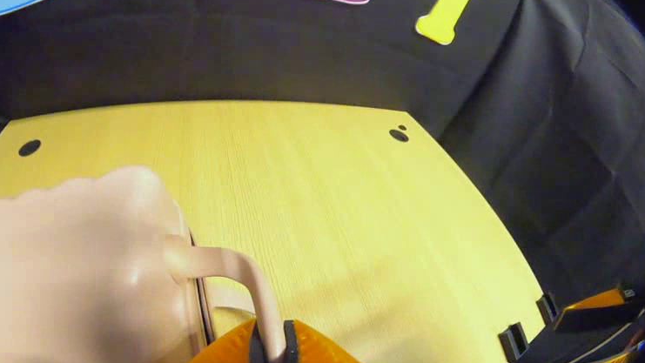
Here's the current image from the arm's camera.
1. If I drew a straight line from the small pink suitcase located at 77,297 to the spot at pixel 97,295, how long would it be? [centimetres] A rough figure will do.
2 cm
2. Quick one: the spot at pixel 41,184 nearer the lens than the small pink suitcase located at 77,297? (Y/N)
N
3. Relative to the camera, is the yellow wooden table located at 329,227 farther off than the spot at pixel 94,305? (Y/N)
Y
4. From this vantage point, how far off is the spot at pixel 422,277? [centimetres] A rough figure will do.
37 cm
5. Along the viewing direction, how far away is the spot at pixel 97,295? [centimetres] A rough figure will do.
13 cm
